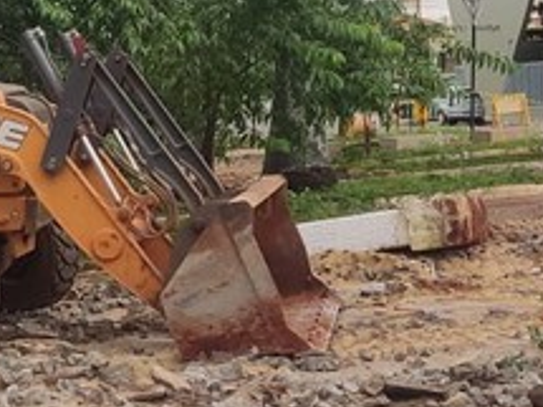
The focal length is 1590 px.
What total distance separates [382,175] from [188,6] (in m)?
7.28

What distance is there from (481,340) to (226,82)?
23.1 feet

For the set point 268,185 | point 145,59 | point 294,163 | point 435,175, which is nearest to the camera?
point 268,185

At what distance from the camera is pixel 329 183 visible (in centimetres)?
1958

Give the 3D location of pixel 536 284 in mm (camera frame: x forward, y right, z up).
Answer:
(12442, 2036, -620)

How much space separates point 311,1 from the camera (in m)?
15.9

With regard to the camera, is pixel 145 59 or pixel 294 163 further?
pixel 294 163

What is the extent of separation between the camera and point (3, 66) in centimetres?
1453

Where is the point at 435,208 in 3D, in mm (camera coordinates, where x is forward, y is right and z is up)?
(13818, 1407, -42)

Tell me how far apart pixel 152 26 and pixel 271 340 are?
6.64 metres

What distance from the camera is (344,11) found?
54.2 ft

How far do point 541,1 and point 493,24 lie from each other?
3.29 meters

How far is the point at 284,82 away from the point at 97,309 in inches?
219

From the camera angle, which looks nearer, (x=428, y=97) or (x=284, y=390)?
(x=284, y=390)

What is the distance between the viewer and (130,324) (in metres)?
10.8

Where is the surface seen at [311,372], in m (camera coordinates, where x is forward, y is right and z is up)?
(8.91, 0.22, -0.94)

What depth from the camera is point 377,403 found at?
27.0ft

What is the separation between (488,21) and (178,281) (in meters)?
55.6

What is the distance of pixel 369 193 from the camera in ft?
61.3

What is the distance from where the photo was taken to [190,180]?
9.58m

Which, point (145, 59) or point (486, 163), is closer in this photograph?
point (145, 59)

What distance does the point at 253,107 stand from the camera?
17.0 m

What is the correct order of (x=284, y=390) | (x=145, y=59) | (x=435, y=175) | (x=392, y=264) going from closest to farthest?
(x=284, y=390) → (x=392, y=264) → (x=145, y=59) → (x=435, y=175)
